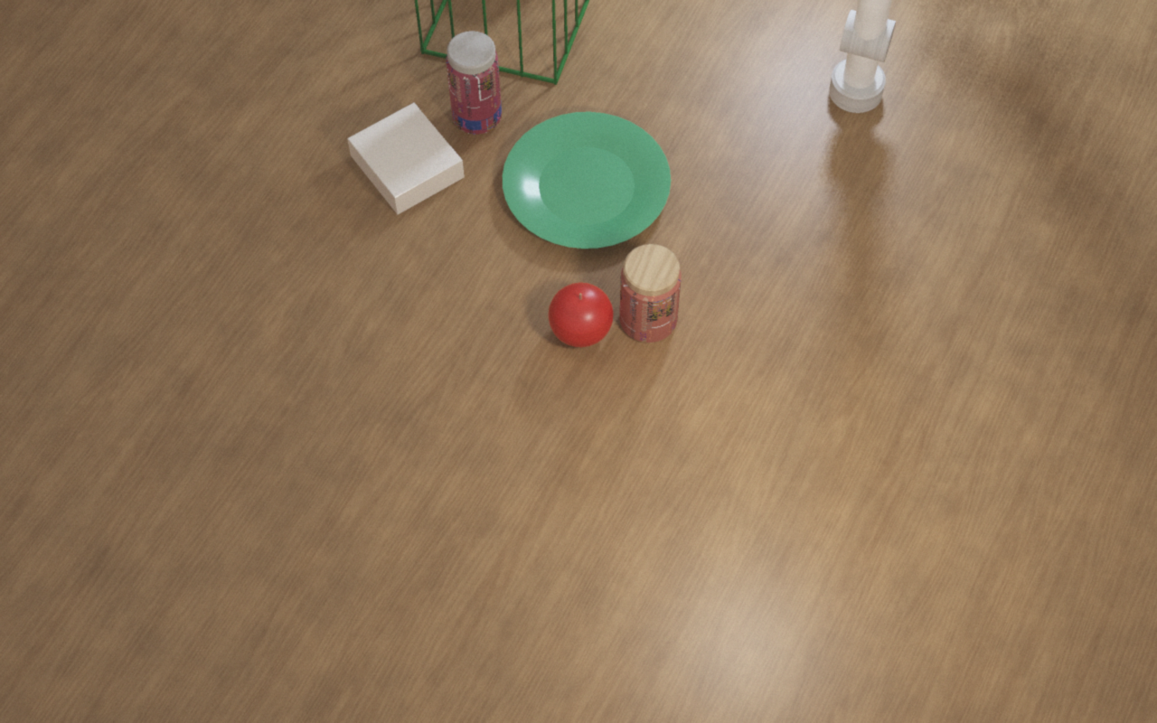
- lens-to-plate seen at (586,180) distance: 2.11 m.
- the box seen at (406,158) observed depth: 2.09 m.
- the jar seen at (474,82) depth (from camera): 2.06 m.
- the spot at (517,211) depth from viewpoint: 2.07 m.
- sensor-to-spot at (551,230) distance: 2.06 m.
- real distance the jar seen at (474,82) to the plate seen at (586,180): 0.19 m.
